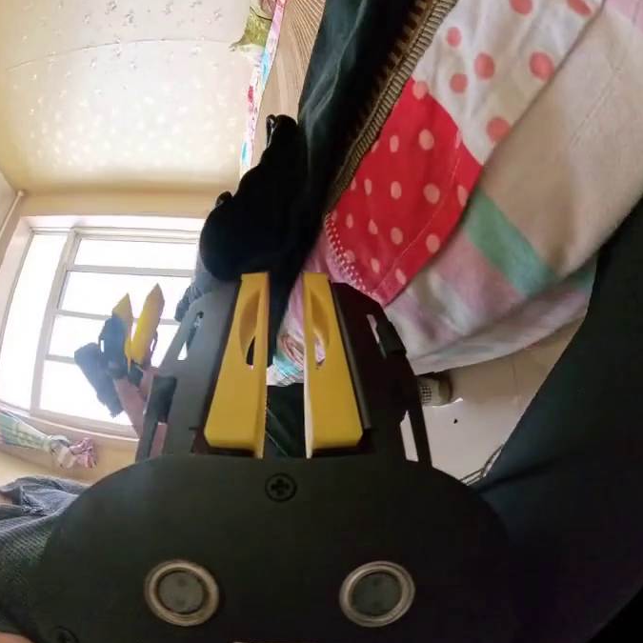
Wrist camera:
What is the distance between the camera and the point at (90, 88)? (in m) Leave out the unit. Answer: 0.90
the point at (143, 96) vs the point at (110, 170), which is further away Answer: point at (110, 170)
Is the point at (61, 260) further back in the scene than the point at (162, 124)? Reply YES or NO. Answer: YES
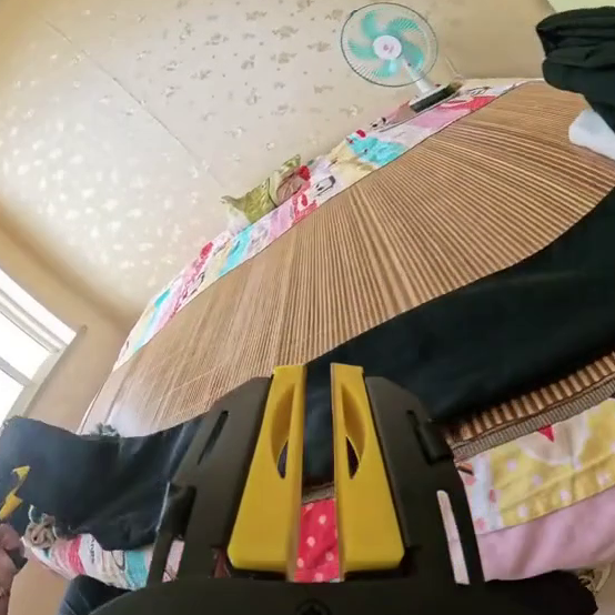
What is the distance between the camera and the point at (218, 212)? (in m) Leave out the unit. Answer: 1.86
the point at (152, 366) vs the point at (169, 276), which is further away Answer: point at (169, 276)
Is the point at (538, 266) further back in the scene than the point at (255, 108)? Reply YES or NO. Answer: NO
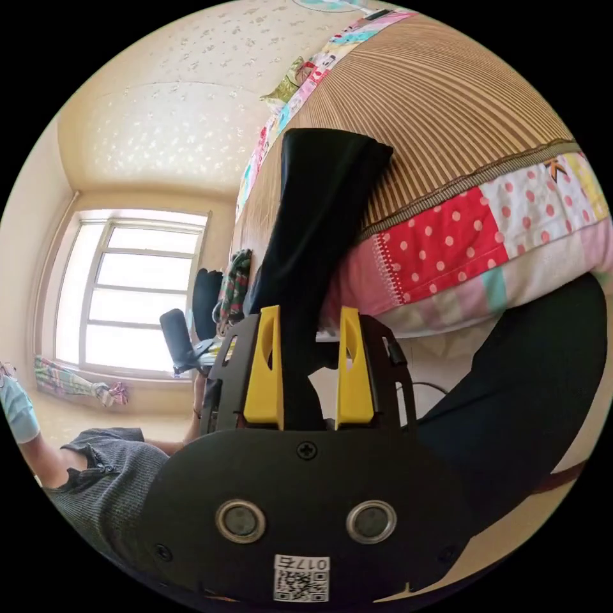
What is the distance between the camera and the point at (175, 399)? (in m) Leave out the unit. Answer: 1.51
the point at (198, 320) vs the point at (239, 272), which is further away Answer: point at (198, 320)
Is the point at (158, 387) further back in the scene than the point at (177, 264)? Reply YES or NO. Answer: NO
